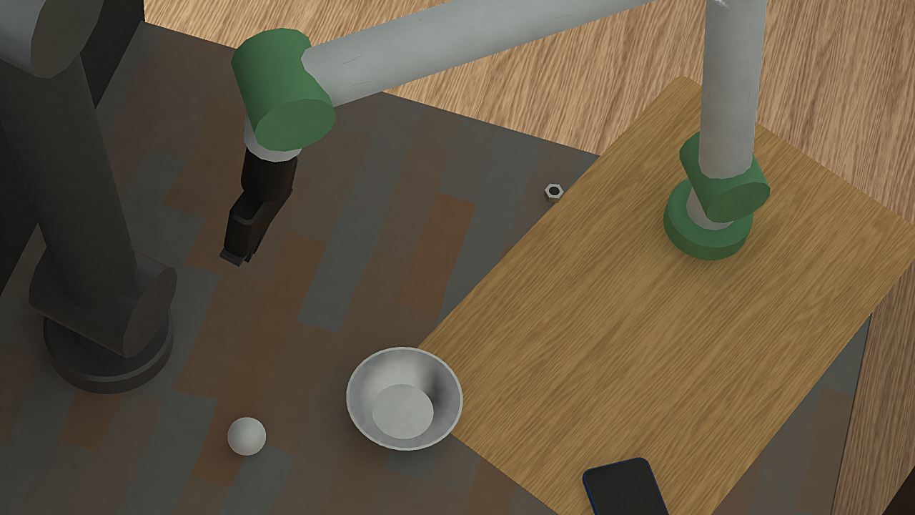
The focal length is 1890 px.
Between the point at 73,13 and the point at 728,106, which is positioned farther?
the point at 728,106

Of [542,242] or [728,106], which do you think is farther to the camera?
[542,242]

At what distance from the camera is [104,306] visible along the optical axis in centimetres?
189.1

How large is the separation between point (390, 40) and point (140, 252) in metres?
0.411

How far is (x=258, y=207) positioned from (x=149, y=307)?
197 mm

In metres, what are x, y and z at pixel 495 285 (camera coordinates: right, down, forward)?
(0.042, 0.031, 2.116)

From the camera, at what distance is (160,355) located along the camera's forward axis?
1.994m

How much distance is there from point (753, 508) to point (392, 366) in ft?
1.348

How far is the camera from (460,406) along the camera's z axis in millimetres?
1990

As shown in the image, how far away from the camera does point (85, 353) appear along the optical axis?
1.984 m

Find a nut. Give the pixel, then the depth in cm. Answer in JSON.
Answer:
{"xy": [553, 189], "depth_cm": 218.7}

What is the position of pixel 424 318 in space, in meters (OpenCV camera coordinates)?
(-0.037, 0.067, 2.085)

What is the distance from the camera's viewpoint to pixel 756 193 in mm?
2071

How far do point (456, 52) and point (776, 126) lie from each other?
1.606 meters

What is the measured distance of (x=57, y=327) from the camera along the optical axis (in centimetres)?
199.7

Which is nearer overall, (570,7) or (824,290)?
(570,7)

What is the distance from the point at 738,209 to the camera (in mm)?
2089

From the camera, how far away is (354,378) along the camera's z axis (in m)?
1.998
